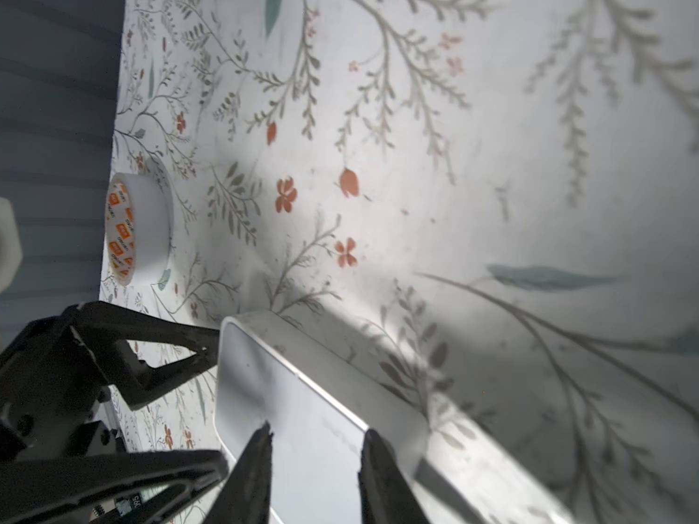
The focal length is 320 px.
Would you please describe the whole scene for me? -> A white surface printed with leafy stems and small reddish flowers fills most of the view. A white, box-like object with rounded corners sits near black gripper parts at the lower left, and a white roll with orange printing inside it lies further up on the left. Dark grey, ridged material runs along the left edge, and shadows fall across the surface.
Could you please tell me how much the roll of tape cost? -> I'm sorry, but the photo can't tell me its price.
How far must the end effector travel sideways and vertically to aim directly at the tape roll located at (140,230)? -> 0.131 metres to the left, then 0.002 metres up
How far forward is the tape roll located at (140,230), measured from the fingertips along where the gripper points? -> about 0.167 metres
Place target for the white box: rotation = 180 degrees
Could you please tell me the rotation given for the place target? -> 180 degrees
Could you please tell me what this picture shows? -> It shows black gripper parts beside a white box-like object on a white surface with a floral pattern, with a roll of tape nearby.
